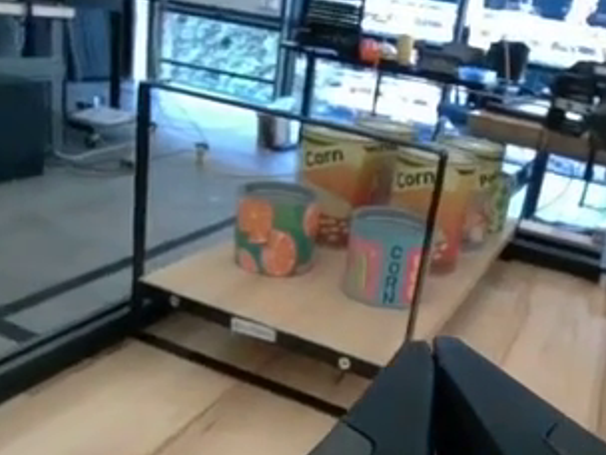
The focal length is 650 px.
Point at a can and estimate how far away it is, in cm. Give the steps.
Location: (373, 218)
Edges: (348, 252), (419, 260)
Size in the image = sqrt((419 - 348)^2 + (260 - 252)^2) = 71 px
True size: about 5.2 cm
Distance = focal length * true size / size in the image = 650 * 5.2 / 71 = 47.6 cm
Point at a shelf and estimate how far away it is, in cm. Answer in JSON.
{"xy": [200, 284], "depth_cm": 45.5}
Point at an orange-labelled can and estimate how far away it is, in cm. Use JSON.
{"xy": [278, 228], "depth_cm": 47.8}
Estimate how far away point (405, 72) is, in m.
3.58
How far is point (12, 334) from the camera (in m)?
1.86
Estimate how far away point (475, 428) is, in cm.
7.8
